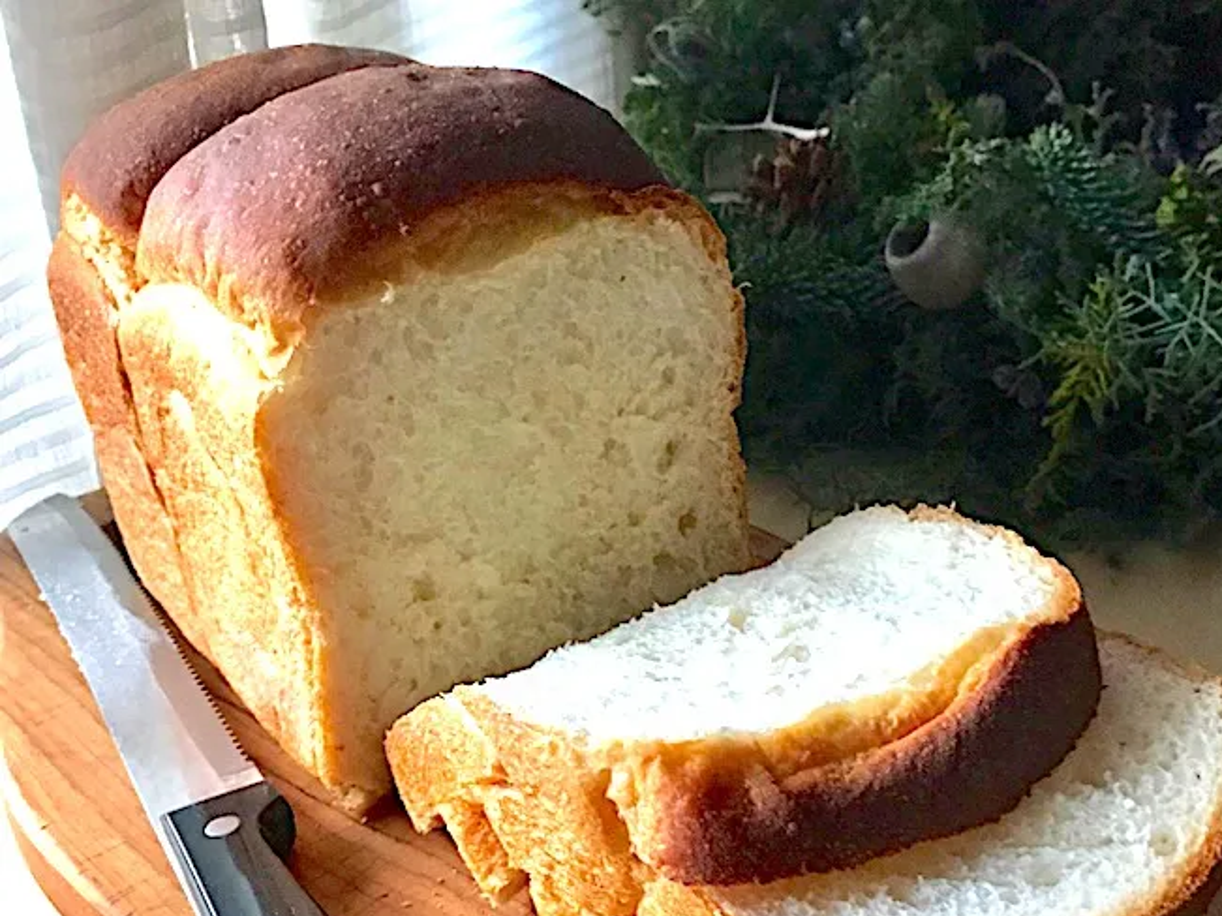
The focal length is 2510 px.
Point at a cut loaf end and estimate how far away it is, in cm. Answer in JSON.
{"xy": [395, 380], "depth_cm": 58.0}
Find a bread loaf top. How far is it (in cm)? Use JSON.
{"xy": [370, 181], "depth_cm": 56.7}
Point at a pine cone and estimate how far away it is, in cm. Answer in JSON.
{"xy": [793, 181], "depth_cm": 74.3}
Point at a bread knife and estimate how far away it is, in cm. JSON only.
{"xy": [258, 901], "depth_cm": 55.5}
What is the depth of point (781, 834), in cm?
51.8
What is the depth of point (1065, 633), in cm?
55.5
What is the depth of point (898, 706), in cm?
53.9
